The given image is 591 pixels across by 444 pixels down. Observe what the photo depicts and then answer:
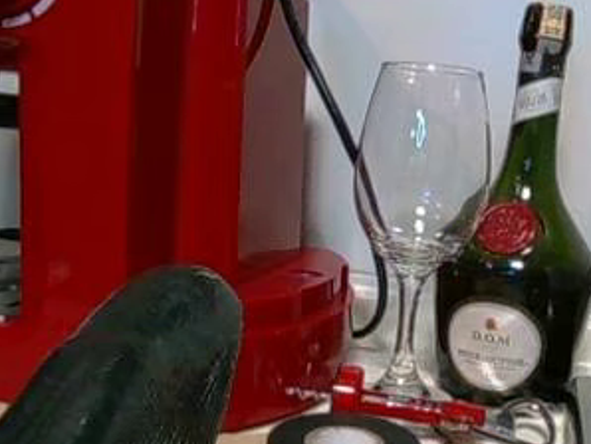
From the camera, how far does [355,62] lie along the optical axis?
588 millimetres

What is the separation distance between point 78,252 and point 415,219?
7.09 inches

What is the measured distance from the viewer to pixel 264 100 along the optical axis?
474 millimetres

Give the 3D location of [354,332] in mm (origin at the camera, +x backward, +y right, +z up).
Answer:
(-543, 40, -74)

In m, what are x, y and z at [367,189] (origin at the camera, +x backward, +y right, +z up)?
(-0.460, 0.042, 0.019)

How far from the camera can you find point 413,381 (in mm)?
464

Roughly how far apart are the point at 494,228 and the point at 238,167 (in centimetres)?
14.9

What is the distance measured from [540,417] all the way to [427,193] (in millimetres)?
141

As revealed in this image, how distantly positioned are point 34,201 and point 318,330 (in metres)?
0.161

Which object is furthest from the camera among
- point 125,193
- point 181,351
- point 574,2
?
point 574,2

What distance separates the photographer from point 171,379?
77mm

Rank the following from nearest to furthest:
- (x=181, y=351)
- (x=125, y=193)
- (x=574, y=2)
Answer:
(x=181, y=351)
(x=125, y=193)
(x=574, y=2)

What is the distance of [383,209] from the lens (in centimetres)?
45.9

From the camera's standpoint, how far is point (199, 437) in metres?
0.088

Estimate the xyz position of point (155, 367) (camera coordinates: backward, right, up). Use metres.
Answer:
(-0.076, -0.012, -0.013)

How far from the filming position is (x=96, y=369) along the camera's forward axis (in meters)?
0.074

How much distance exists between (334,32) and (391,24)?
0.141ft

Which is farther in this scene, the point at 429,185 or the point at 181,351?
the point at 429,185

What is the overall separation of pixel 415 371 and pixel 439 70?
174mm

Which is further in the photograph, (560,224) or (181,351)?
(560,224)

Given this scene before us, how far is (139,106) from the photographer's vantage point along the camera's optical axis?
1.351ft

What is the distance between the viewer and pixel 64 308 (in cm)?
43.0

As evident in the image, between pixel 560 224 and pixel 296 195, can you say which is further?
pixel 296 195
